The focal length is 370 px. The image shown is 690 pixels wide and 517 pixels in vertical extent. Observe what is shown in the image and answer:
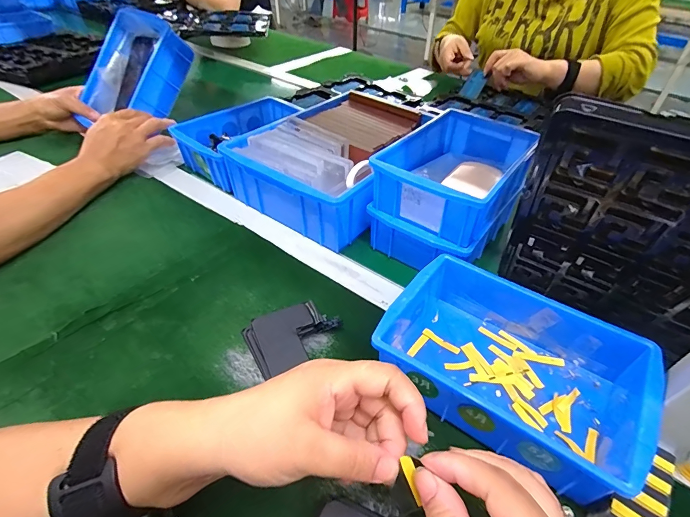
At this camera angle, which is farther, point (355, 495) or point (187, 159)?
point (187, 159)

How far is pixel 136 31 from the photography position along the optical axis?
665 mm

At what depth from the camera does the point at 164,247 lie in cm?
46.6

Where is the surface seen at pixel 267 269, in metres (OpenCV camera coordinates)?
(-0.088, 0.013, 0.432)

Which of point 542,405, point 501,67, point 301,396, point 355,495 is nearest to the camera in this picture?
point 301,396

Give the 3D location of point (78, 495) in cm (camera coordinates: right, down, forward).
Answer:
(-13.7, 12.3, 19.3)

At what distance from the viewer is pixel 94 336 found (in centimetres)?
36.7

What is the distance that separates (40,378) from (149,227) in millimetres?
227

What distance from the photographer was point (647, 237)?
0.261m

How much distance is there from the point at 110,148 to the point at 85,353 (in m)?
0.334

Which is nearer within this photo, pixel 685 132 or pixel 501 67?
pixel 685 132

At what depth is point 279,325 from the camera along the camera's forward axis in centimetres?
35.3

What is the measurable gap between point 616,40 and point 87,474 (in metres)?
1.100

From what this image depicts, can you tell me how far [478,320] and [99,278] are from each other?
1.363ft

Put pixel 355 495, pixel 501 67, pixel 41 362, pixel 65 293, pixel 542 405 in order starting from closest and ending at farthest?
pixel 355 495 → pixel 542 405 → pixel 41 362 → pixel 65 293 → pixel 501 67

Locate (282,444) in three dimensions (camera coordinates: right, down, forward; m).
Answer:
(-0.031, 0.093, 0.181)

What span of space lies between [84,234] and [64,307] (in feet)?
0.437

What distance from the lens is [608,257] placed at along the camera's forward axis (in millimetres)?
297

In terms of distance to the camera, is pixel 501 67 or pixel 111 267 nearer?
pixel 111 267

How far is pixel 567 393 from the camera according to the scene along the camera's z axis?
0.301 m

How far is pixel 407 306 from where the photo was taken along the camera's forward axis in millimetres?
317

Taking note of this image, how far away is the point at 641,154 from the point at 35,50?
50.02 inches

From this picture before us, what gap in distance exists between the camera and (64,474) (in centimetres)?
19.9
